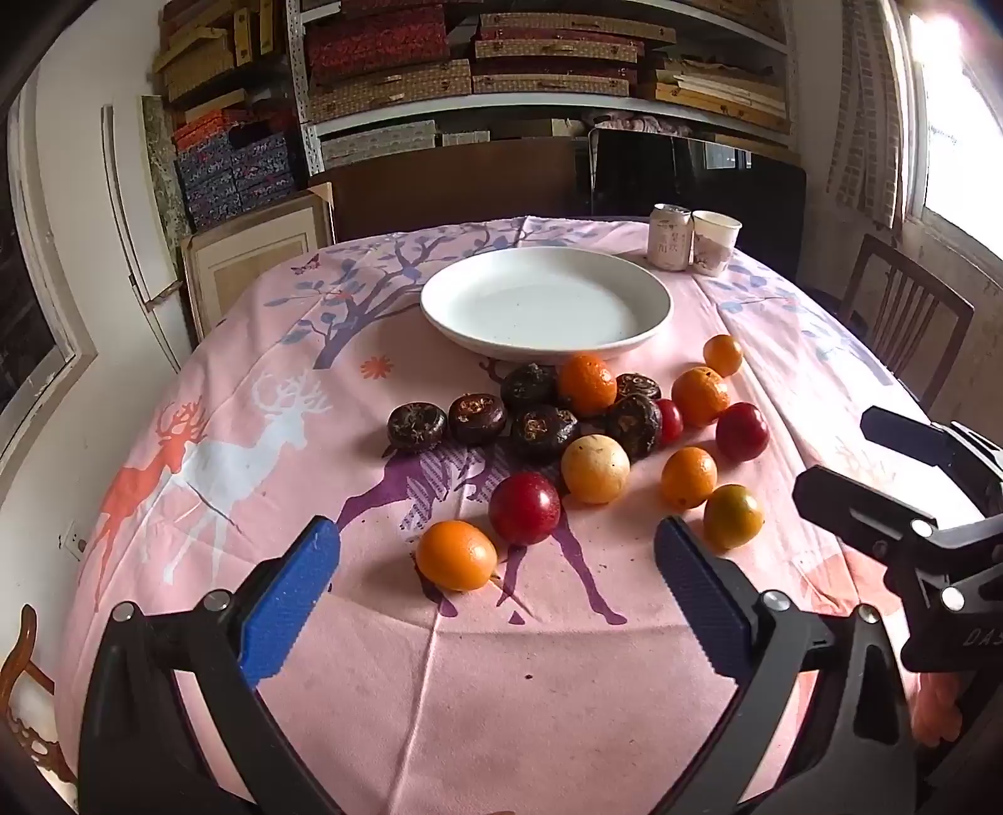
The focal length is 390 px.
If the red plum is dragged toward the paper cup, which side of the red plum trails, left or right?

left

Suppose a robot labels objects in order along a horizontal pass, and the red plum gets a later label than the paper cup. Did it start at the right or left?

right

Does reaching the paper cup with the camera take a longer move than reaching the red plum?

yes

